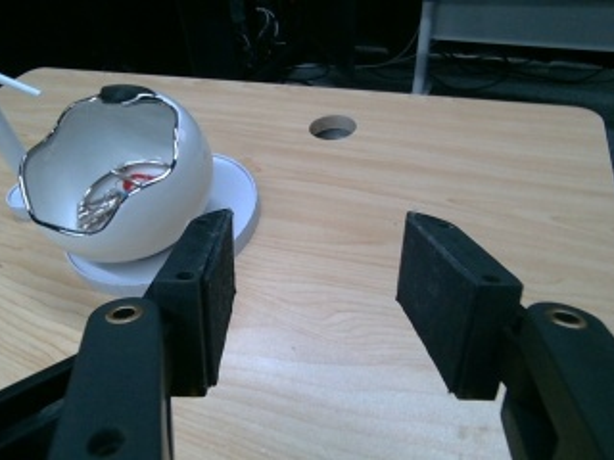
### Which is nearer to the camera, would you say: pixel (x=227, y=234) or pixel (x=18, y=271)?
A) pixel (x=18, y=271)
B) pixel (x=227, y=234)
B)

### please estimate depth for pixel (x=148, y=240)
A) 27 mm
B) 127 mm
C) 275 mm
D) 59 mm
C)

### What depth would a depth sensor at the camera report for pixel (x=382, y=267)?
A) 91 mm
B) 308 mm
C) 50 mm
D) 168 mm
B)

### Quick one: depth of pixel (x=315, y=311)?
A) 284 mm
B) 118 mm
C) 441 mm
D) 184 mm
A)

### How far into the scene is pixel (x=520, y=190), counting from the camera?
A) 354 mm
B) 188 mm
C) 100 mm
A)

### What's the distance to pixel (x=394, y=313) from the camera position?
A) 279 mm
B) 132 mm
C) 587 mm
A)

